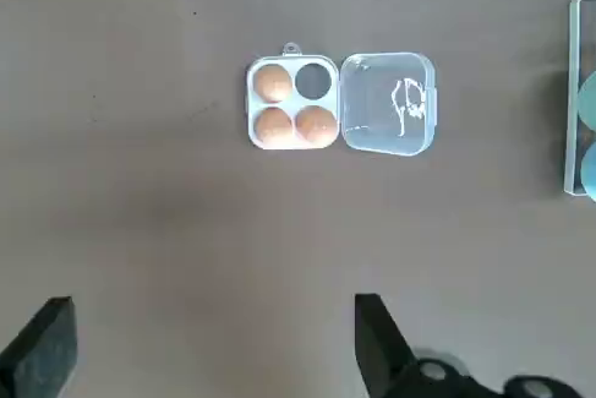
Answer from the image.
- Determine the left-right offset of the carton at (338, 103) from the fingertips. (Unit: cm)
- Right by 11.1 centimetres
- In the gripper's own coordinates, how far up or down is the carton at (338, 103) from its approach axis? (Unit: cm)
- Up by 4.3 centimetres
